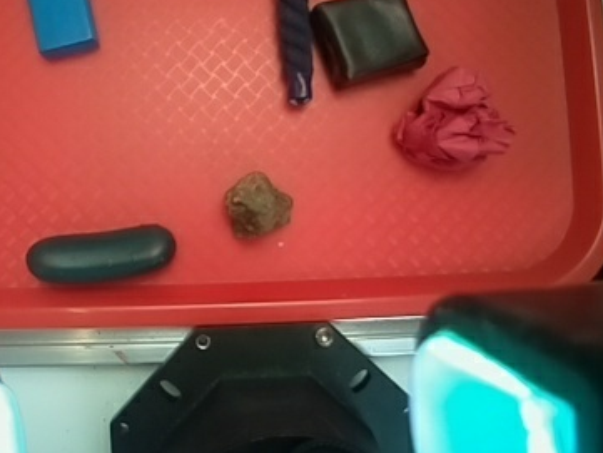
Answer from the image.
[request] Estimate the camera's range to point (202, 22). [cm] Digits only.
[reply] 28.3
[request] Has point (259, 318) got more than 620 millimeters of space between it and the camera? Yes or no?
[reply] no
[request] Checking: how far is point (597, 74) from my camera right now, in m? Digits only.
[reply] 0.301
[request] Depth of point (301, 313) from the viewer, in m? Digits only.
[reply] 0.275
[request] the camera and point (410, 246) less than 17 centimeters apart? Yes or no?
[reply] no
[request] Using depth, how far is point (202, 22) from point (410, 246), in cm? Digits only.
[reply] 16.1
